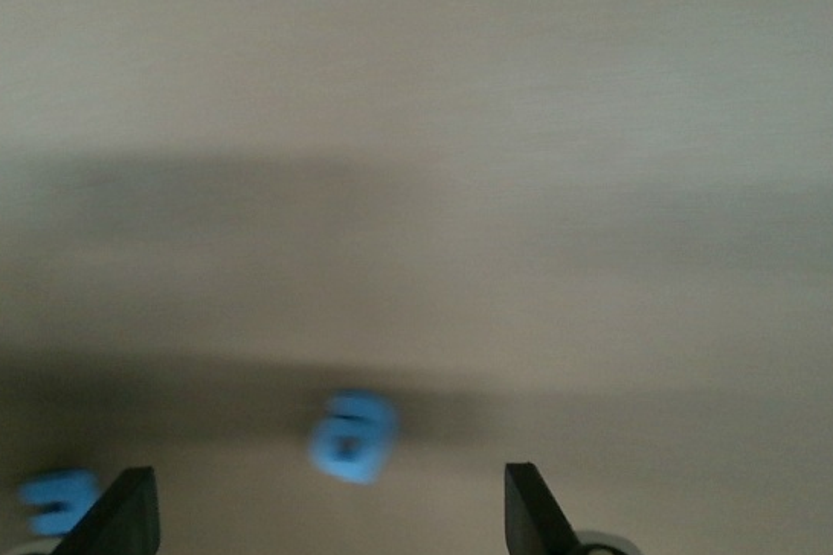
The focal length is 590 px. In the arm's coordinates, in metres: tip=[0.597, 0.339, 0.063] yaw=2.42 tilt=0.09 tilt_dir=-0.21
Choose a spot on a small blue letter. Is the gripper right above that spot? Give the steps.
Small blue letter: at (353, 438)
Where the gripper would land: (353, 391)
Offset right in the picture ≈ 0.000 m
Offset up in the picture ≈ -0.018 m
Picture right, in the arm's axes = (cos(yaw), sin(yaw)) = (cos(2.42), sin(2.42)) = (-0.751, 0.661)
Picture up, in the arm's axes = (-sin(yaw), cos(yaw)) = (-0.661, -0.751)
Move = offset right · picture right + offset up · picture up = 0.000 · (-0.751, 0.661) + (-0.018) · (-0.661, -0.751) = (0.012, 0.014) m
Target = tip + move = (0.597, 0.339) + (0.012, 0.014) = (0.609, 0.353) m
Distance to move = √(0.012² + 0.014²) = 0.018 m
Lined up (within 0.02 m)? 0.018 < 0.02, so yes
